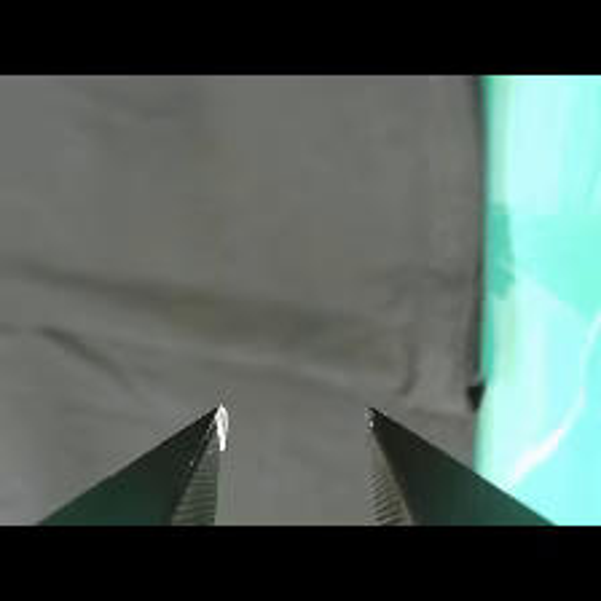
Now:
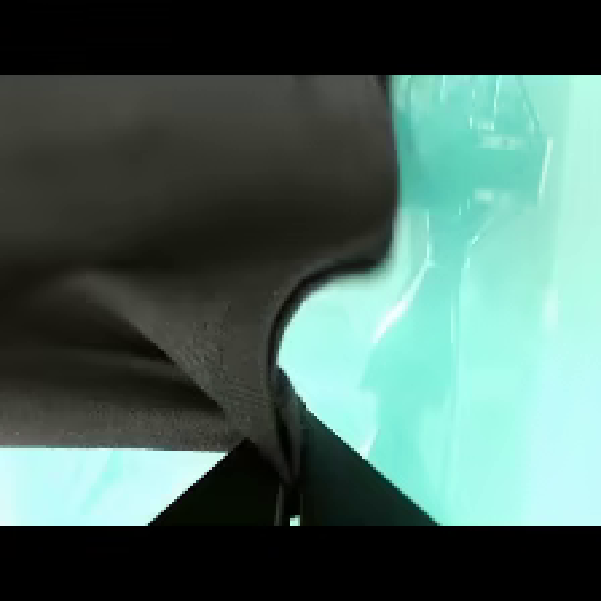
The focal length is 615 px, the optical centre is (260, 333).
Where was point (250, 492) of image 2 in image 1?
on the gripper
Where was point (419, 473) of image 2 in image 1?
out of view
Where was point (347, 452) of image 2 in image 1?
on the gripper
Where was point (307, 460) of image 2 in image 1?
on the gripper
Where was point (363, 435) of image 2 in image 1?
out of view
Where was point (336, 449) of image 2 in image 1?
on the gripper
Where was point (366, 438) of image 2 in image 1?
out of view
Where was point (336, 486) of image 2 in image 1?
on the gripper
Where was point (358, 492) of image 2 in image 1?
on the gripper
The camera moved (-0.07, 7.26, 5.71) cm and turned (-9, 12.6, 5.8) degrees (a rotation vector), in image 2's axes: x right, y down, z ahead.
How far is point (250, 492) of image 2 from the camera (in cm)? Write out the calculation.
Same point in image 1: it moves with the camera, so can't triangulate
Estimated depth ≈ 11.5 cm
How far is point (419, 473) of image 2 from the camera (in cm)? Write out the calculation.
Same point in image 1: out of view, so can't triangulate
Estimated depth ≈ 31.6 cm
